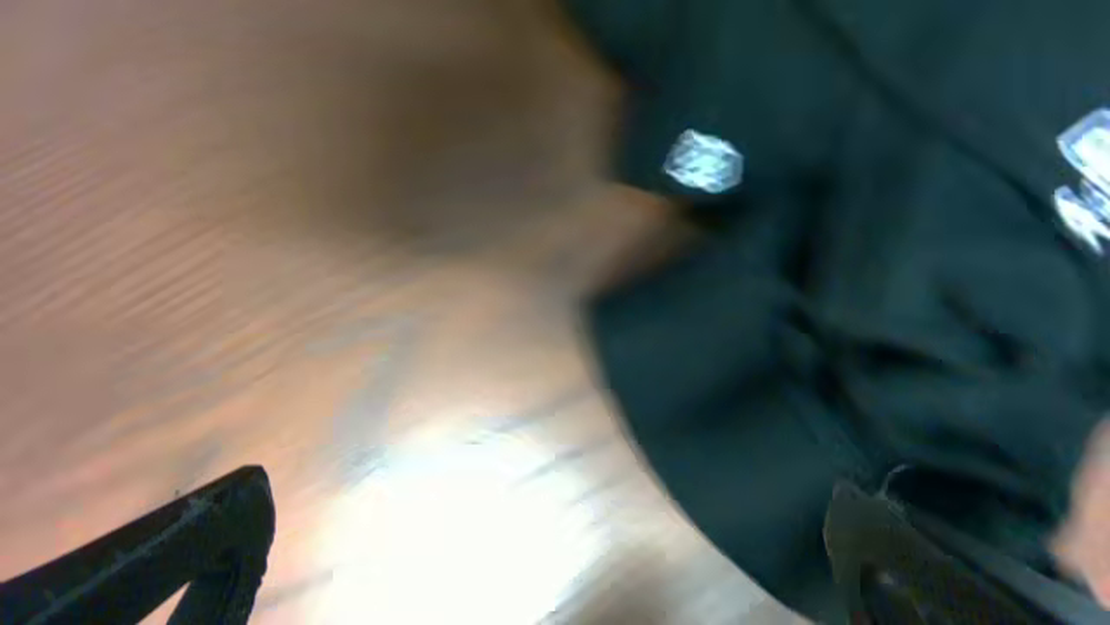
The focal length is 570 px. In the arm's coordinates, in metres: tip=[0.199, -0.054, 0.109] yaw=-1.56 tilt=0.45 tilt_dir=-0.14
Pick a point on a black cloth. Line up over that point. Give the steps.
Black cloth: at (892, 289)
Going straight down, the gripper lands at: (527, 406)
Offset right in the image ≈ 0.123 m
Offset up in the image ≈ 0.046 m
Image right, in the arm's axes = (cos(yaw), sin(yaw)) = (cos(-1.56), sin(-1.56)) = (0.011, -1.000)
Image up, in the arm's axes = (-sin(yaw), cos(yaw)) = (1.000, 0.011)
Move = offset right * image right + offset up * image up = 0.123 * (0.011, -1.000) + 0.046 * (1.000, 0.011) = (0.047, -0.122) m
New position = tip + move = (0.199, -0.054) + (0.047, -0.122) = (0.246, -0.176) m
Length of the move = sqrt(0.047^2 + (-0.122)^2) = 0.131 m
Lined up to begin with (within 0.02 m)? 0.131 >= 0.02, so no
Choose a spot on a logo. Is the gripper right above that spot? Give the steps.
Logo: at (703, 165)
Going straight down, the gripper lands at: (527, 406)
Offset right in the image ≈ 0.061 m
Offset up in the image ≈ 0.088 m
Image right, in the arm's axes = (cos(yaw), sin(yaw)) = (cos(-1.56), sin(-1.56)) = (0.011, -1.000)
Image up, in the arm's axes = (-sin(yaw), cos(yaw)) = (1.000, 0.011)
Move = offset right * image right + offset up * image up = 0.061 * (0.011, -1.000) + 0.088 * (1.000, 0.011) = (0.089, -0.060) m
New position = tip + move = (0.199, -0.054) + (0.089, -0.060) = (0.288, -0.114) m
Length of the move = sqrt(0.089^2 + (-0.060)^2) = 0.107 m
Lined up (within 0.02 m)? 0.107 >= 0.02, so no
